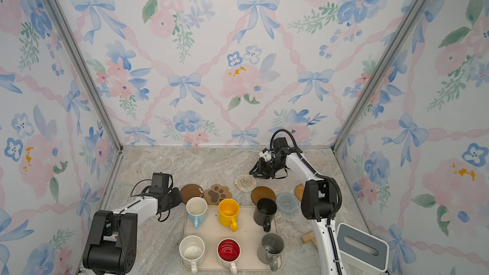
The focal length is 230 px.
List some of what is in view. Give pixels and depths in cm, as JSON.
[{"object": "beige serving tray", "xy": [212, 229], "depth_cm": 94.0}, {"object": "red interior white mug", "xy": [229, 250], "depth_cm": 86.6}, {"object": "grey mug", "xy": [270, 245], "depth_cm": 87.2}]
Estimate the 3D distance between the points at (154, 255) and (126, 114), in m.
0.672
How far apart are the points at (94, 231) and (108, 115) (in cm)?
77.9
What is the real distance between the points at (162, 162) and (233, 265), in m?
0.628
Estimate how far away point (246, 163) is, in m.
1.161
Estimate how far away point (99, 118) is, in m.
1.076
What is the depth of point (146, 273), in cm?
82.8
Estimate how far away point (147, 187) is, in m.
0.774
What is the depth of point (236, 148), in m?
1.229
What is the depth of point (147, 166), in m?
1.148
